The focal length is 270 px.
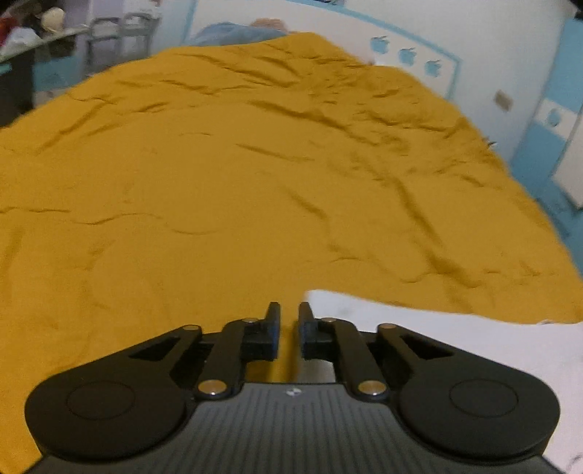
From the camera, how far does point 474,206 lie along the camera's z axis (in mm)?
461

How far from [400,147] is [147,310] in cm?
63.5

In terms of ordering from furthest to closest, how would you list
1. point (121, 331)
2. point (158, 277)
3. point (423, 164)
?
point (423, 164) → point (158, 277) → point (121, 331)

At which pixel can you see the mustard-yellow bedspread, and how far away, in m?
(255,182), 0.334 m

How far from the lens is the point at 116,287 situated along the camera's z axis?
0.175 metres

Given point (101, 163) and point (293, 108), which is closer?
point (101, 163)

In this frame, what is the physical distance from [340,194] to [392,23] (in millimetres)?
1515

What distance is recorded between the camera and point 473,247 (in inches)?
13.54

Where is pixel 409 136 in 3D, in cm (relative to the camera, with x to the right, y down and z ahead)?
(33.3, -30.1, 67.9)

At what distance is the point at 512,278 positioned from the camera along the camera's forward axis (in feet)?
1.024

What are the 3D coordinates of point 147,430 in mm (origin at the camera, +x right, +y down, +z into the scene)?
(-31, 40, 41)

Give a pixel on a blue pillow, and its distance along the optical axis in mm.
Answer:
[237, 32], 893 mm

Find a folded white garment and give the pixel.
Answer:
[473, 335]

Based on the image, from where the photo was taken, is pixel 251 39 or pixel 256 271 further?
pixel 251 39

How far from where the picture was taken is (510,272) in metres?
0.323

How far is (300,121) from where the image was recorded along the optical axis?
579 mm

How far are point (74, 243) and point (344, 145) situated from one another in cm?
48.3

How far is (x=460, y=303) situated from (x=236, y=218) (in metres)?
0.262

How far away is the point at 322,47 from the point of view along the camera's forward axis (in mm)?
942

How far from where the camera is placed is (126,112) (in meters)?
0.433
